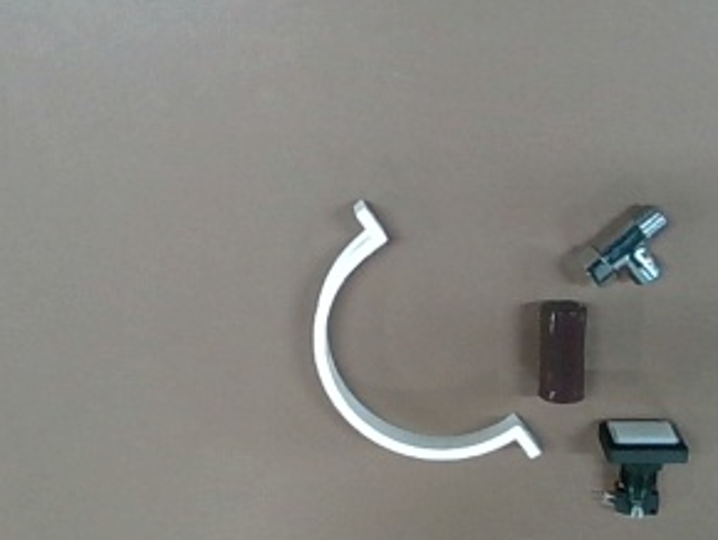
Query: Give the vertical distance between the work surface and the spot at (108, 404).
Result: about 0.000 meters
